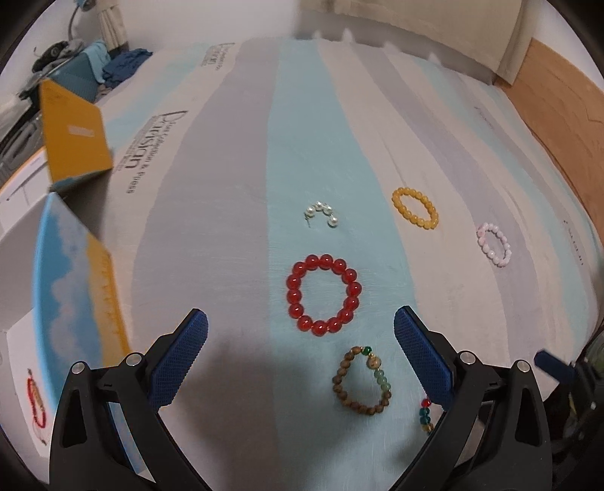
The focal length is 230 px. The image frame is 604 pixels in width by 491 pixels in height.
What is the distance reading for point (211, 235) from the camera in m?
0.236

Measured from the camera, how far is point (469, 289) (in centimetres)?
22.6

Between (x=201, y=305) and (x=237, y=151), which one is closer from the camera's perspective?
(x=201, y=305)

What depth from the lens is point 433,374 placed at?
6.6cm

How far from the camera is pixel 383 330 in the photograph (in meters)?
0.201

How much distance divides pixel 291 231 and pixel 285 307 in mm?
81

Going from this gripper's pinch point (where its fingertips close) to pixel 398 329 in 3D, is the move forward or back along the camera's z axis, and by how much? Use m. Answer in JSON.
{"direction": "back", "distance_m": 0.025}

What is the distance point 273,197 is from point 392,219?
0.145m

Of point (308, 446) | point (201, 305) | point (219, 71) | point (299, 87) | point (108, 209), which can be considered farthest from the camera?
point (219, 71)

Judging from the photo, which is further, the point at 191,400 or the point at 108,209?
the point at 108,209

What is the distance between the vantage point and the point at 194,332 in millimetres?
96

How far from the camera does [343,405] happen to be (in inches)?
6.52

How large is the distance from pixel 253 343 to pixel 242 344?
0.033 ft

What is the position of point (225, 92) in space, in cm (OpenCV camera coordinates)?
(-17.8, -37.1, 44.1)

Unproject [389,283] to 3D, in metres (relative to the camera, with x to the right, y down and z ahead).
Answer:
(0.091, 0.035, 0.224)

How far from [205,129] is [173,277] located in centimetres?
28.0

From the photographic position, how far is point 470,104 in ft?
1.993

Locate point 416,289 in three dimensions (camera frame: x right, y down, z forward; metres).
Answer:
(0.124, 0.044, 0.222)

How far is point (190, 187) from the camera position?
26.9 cm

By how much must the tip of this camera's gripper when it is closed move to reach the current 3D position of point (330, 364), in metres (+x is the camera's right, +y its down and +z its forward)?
(0.027, 0.066, 0.053)

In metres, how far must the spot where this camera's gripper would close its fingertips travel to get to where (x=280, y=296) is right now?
0.082

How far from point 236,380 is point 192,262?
0.123 m

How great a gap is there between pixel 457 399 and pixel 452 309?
211 mm

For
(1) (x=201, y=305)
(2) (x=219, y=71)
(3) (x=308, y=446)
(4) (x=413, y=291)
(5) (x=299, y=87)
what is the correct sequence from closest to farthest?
(3) (x=308, y=446) → (1) (x=201, y=305) → (4) (x=413, y=291) → (5) (x=299, y=87) → (2) (x=219, y=71)

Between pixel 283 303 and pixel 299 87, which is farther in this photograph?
pixel 299 87

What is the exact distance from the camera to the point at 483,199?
31.2 centimetres

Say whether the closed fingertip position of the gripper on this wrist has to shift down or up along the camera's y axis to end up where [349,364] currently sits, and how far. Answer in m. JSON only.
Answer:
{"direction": "down", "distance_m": 0.067}
